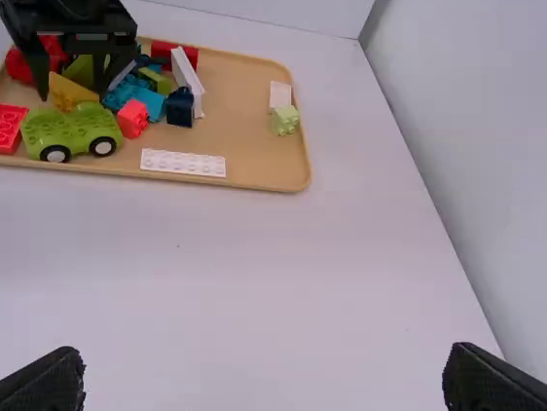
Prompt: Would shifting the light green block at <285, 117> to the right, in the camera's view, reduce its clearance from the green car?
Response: no

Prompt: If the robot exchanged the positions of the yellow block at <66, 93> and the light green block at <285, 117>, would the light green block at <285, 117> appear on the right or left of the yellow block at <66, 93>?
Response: left

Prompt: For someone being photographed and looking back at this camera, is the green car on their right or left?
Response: right

